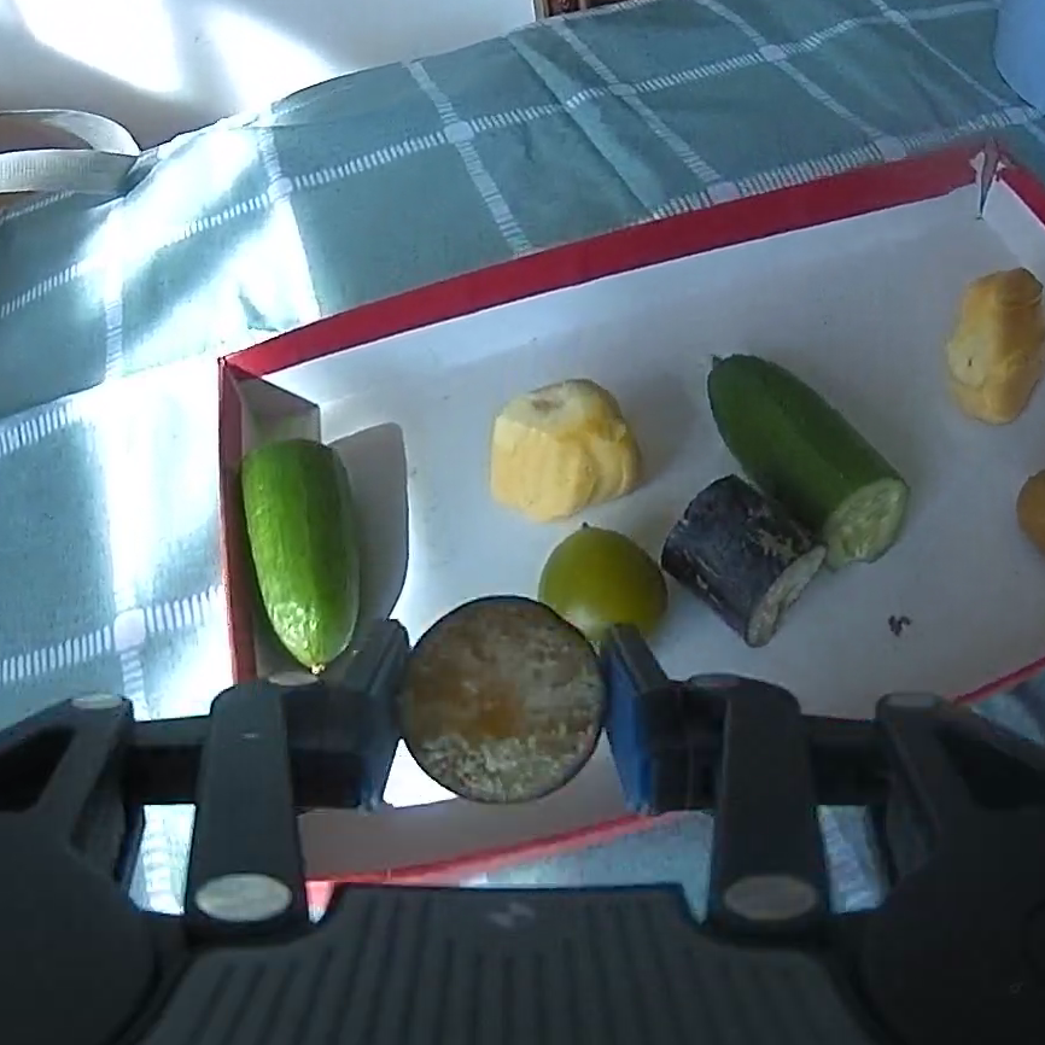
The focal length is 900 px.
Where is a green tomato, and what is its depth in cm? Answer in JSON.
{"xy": [605, 583], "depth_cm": 23.0}
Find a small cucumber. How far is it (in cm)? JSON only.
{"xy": [299, 547], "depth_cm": 25.1}
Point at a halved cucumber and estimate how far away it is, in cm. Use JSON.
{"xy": [804, 460], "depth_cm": 24.5}
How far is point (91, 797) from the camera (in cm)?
7.6
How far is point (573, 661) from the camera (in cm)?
13.2
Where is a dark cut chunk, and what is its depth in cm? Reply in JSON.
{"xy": [740, 556], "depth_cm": 22.6}
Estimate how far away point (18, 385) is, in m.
0.358
